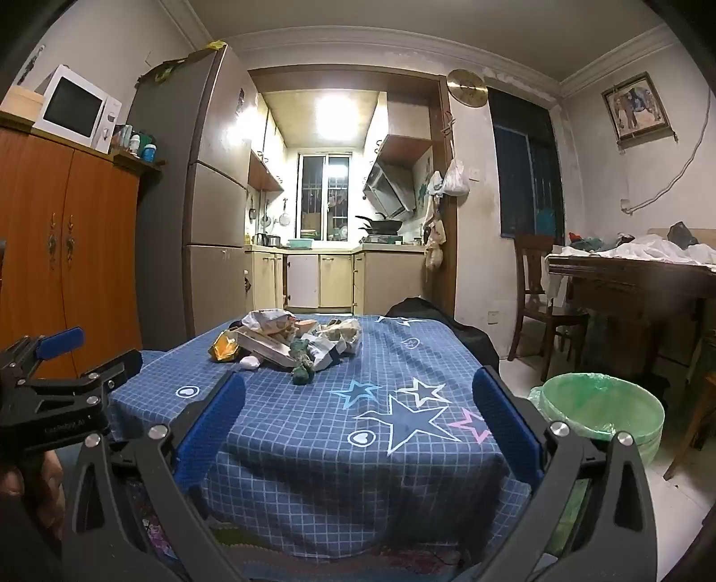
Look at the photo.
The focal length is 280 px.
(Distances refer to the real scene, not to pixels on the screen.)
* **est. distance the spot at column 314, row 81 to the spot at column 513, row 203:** 1.8 metres
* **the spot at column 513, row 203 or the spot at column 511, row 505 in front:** the spot at column 511, row 505
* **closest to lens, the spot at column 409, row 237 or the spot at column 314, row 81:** the spot at column 314, row 81
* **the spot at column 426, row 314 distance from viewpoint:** 1.7 metres
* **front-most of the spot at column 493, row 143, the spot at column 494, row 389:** the spot at column 494, row 389
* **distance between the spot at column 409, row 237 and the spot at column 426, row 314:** 1.1 metres
